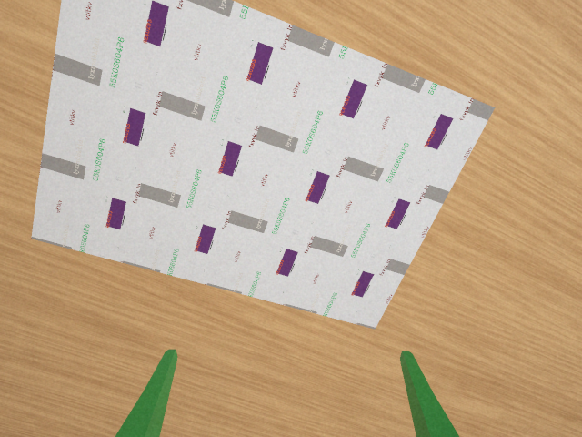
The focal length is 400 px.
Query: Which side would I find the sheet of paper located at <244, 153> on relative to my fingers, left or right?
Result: left
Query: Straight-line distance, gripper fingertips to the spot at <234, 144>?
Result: roughly 18.4 centimeters
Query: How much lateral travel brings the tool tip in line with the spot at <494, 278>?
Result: 17.9 centimeters to the right
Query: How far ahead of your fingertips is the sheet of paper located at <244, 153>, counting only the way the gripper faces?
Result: roughly 17.9 centimeters
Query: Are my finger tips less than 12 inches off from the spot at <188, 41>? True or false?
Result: true
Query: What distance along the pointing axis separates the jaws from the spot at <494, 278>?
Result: roughly 17.2 centimeters
